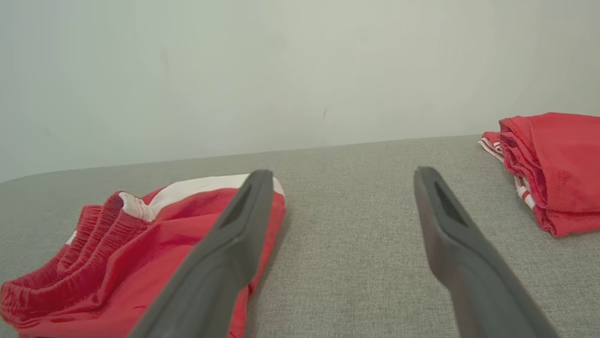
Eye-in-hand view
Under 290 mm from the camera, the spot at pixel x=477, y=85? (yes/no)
No.
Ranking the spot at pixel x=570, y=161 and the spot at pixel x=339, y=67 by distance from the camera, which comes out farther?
The spot at pixel x=339, y=67.
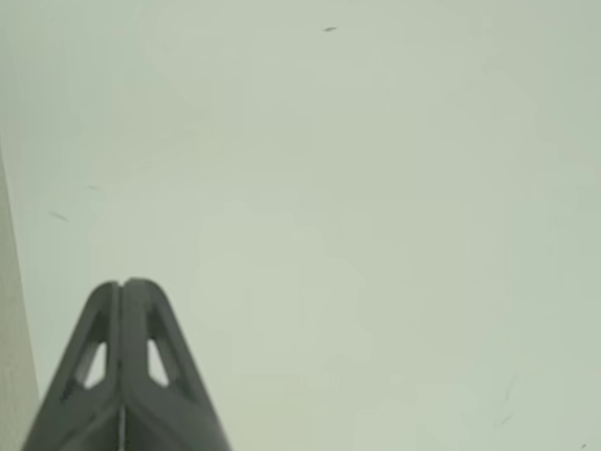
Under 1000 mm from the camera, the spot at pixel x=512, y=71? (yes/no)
Yes.
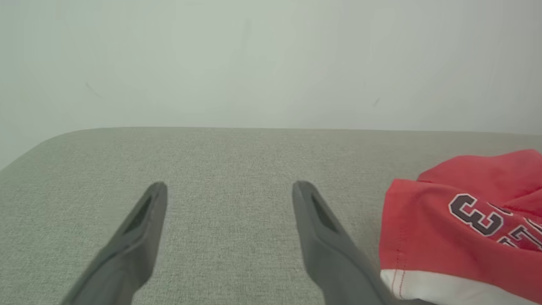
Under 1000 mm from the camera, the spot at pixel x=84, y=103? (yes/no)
Yes.
